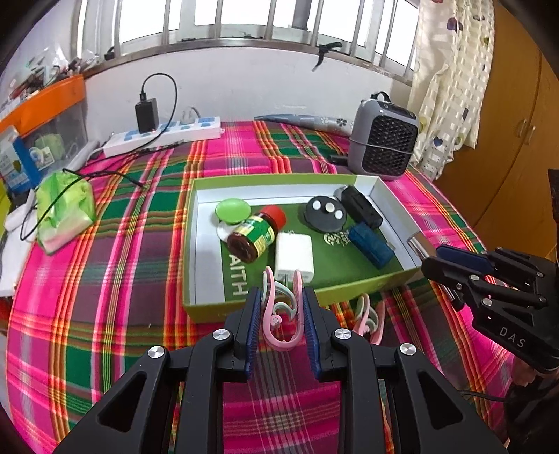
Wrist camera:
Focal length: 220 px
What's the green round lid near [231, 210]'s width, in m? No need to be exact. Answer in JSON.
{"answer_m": 0.03}

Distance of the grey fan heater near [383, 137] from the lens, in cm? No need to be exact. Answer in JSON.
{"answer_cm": 27}

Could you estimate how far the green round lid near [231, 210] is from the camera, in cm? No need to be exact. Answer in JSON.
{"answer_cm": 19}

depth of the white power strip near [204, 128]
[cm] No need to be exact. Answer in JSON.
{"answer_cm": 35}

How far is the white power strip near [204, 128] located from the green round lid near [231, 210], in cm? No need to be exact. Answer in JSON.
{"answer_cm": 26}

